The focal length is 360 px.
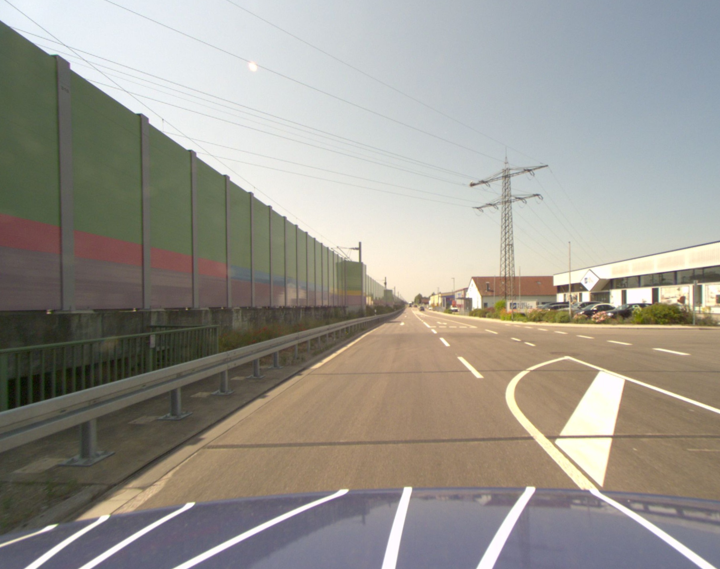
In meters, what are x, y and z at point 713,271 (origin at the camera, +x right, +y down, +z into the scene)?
(41.60, -1.59, 37.58)

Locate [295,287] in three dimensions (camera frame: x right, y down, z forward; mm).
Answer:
(-3416, 217, 20741)

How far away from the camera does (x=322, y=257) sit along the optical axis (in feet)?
88.8

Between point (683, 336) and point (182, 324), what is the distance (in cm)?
2016

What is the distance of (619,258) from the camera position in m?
43.2

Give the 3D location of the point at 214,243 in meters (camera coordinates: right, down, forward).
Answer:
(-4.62, -1.30, 12.72)

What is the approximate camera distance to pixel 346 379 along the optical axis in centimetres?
821

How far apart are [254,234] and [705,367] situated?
51.0ft

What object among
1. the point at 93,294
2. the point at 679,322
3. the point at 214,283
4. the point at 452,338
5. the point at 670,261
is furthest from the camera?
the point at 670,261

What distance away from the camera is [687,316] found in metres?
20.8

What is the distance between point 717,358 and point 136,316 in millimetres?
15215

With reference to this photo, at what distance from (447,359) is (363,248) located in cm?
4059

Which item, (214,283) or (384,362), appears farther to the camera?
(214,283)

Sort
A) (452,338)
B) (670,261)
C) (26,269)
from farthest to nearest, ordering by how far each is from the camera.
(670,261)
(452,338)
(26,269)

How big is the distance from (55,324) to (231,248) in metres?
7.21

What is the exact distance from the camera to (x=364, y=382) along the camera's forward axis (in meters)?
7.76

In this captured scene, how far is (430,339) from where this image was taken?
49.3ft

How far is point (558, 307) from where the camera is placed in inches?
1177

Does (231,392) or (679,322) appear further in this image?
(679,322)

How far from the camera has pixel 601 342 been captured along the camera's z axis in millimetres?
12853

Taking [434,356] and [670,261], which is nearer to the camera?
[434,356]

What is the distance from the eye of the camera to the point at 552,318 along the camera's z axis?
91.7 feet

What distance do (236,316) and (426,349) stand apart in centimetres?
669
